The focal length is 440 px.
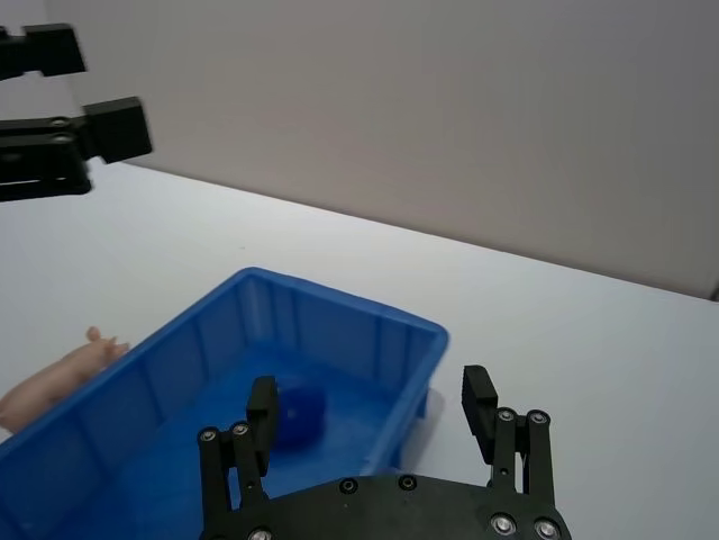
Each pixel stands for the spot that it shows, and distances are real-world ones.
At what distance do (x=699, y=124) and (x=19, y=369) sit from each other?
2.088 feet

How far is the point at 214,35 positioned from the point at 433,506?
2.047 ft

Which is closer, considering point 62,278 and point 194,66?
point 62,278

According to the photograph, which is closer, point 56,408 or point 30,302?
point 56,408

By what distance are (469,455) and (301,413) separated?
0.393ft

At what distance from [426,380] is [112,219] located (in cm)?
50.9

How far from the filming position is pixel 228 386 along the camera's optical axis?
0.348 m

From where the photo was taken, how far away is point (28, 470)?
23.4cm

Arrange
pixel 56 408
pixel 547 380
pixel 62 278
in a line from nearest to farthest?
1. pixel 56 408
2. pixel 547 380
3. pixel 62 278

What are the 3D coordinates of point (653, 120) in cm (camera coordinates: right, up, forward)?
(27.6, 14.0, 40.9)

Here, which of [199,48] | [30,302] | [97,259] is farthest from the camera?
[199,48]

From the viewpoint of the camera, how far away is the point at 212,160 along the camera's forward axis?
67.9 centimetres

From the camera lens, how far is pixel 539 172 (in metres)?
0.477

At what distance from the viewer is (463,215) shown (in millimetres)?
541

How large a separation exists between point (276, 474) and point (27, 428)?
144 mm

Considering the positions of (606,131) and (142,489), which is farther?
(606,131)

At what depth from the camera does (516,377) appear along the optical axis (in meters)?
0.366

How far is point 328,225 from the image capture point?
57.7cm

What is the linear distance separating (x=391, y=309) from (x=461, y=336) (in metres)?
0.118

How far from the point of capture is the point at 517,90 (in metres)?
0.448

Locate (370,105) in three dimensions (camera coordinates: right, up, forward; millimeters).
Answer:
(15, 196, 525)

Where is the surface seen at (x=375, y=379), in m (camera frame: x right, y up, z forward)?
(0.015, -0.086, 0.348)

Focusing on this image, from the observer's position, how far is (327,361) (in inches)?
14.38
